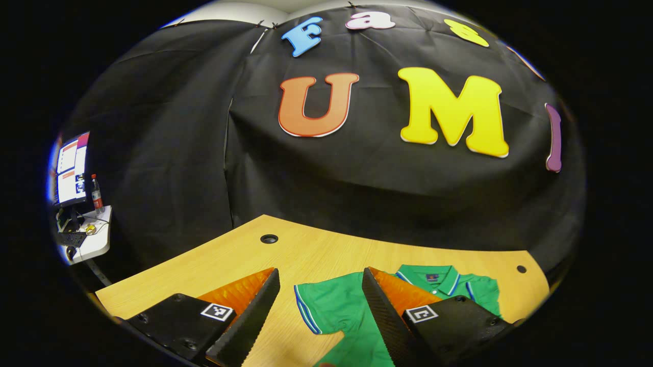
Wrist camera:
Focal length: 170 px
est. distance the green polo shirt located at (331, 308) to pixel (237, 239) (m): 0.336
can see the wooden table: yes
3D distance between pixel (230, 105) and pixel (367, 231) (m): 0.929
